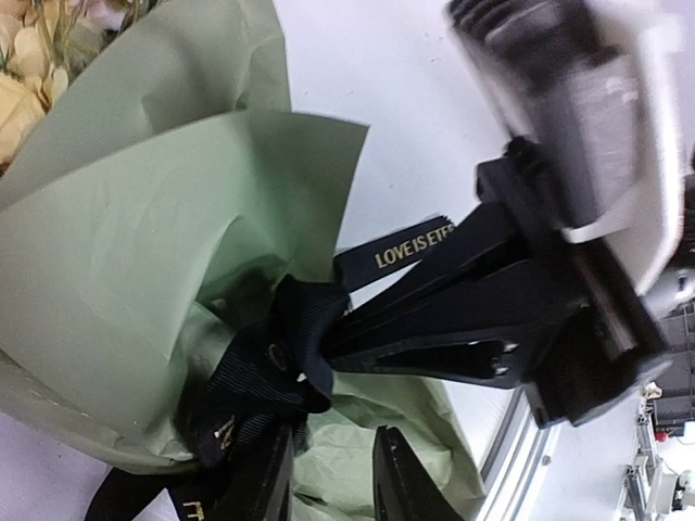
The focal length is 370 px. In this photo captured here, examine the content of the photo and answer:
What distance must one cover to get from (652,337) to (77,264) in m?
0.147

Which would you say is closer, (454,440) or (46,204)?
(46,204)

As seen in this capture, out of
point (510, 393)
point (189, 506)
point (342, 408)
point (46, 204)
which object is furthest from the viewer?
point (510, 393)

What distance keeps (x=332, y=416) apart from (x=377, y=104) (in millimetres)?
227

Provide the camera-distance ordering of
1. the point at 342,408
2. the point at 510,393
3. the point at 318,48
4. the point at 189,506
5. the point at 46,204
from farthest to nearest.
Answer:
the point at 510,393 → the point at 318,48 → the point at 342,408 → the point at 189,506 → the point at 46,204

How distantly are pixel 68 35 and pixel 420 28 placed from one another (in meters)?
0.341

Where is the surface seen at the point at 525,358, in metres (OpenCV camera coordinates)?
(0.063, 0.035, 0.110)

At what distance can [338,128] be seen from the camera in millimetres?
114

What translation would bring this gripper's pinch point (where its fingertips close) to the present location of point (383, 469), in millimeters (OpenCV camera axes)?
(10, -2, -18)

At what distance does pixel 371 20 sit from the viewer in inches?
11.62

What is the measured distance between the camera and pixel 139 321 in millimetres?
79

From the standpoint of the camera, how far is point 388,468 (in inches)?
2.87

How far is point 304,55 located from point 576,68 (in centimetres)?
23.9

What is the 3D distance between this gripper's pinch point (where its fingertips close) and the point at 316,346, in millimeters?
35

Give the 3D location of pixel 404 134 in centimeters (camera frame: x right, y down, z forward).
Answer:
(5.3, -9.5, 28.1)

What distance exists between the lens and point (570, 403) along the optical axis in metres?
0.102

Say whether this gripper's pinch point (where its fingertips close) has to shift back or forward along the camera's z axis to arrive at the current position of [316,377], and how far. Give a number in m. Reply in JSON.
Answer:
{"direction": "forward", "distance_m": 0.023}

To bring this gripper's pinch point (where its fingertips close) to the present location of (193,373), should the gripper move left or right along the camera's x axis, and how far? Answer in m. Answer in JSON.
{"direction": "left", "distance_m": 0.043}

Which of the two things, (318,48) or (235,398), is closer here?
(235,398)

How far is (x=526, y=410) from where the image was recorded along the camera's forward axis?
292 mm

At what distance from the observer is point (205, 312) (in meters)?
0.105

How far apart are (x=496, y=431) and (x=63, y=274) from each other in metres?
0.330

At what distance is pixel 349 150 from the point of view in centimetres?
11.9

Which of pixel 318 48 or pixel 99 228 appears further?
pixel 318 48

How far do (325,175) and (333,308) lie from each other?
0.045 m

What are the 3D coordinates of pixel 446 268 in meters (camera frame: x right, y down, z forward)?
(0.035, 0.005, 0.115)

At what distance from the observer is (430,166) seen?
29.0 centimetres
